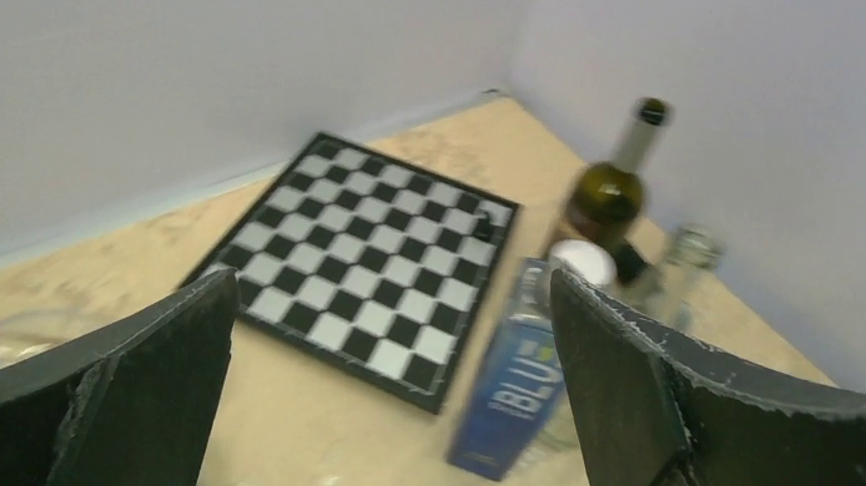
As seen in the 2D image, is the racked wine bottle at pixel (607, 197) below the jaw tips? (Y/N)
N.
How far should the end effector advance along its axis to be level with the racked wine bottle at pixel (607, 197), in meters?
0.259 meters.
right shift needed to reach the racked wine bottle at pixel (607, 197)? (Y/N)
Y.
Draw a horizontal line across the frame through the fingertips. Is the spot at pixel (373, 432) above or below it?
Below.
